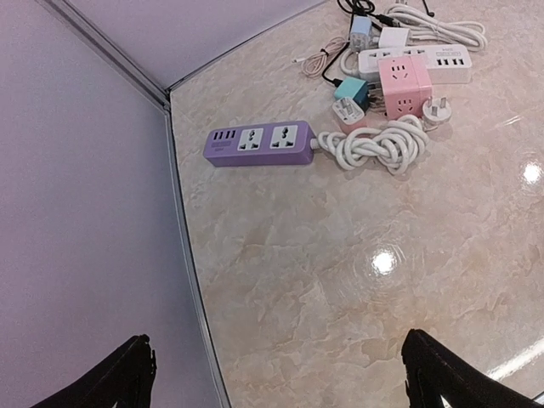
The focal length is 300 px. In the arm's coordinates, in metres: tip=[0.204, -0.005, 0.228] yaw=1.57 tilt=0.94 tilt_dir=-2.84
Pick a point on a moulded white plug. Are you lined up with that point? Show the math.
Moulded white plug: at (437, 108)
Going straight down, the gripper lands at: (359, 334)
Error right in the image ≈ 0.125 m
Error up in the image ≈ 0.216 m
Image right, in the arm's axes = (cos(yaw), sin(yaw)) = (cos(1.57), sin(1.57)) = (0.001, 1.000)
Image up, in the arm's axes = (-sin(yaw), cos(yaw)) = (-1.000, 0.001)
Move = error right · image right + error up · image up = 0.125 · (0.001, 1.000) + 0.216 · (-1.000, 0.001) = (-0.216, 0.125) m
Goal = tip + move = (0.204, -0.005) + (-0.216, 0.125) = (-0.012, 0.120) m
Distance to move = √((-0.216)² + 0.125²) = 0.250 m
Lined up (within 0.02 m)? 0.250 ≥ 0.02, so no
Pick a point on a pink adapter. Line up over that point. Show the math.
Pink adapter: at (405, 78)
Going straight down, the gripper lands at: (359, 334)
Error right in the image ≈ 0.100 m
Error up in the image ≈ 0.261 m
Image right, in the arm's axes = (cos(yaw), sin(yaw)) = (cos(1.57), sin(1.57)) = (0.001, 1.000)
Image up, in the arm's axes = (-sin(yaw), cos(yaw)) = (-1.000, 0.001)
Move = error right · image right + error up · image up = 0.100 · (0.001, 1.000) + 0.261 · (-1.000, 0.001) = (-0.261, 0.100) m
Goal = tip + move = (0.204, -0.005) + (-0.261, 0.100) = (-0.057, 0.095) m
Distance to move = √((-0.261)² + 0.100²) = 0.280 m
Already lined up (within 0.02 m)? 0.280 ≥ 0.02, so no
